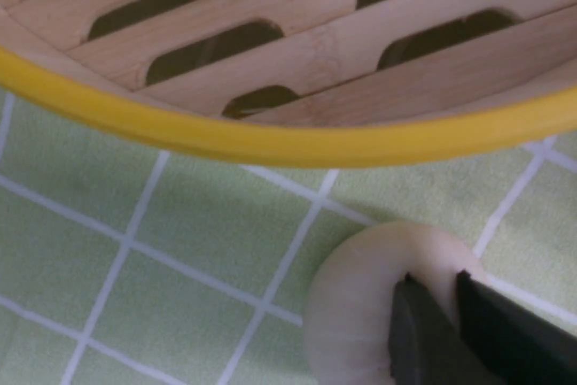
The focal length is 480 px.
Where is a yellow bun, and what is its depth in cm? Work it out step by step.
Pixel: (399, 247)
Endpoints: (309, 366), (453, 236)
Size in pixels = sqrt((453 - 309)^2 + (366 - 236)^2) = 194 px
Actual size ≈ 5.3 cm
Depth = focal length * actual size / size in pixels = 480 * 5.3 / 194 = 13.1 cm
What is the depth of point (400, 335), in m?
0.090
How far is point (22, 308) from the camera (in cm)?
16.3
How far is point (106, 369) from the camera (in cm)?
16.5
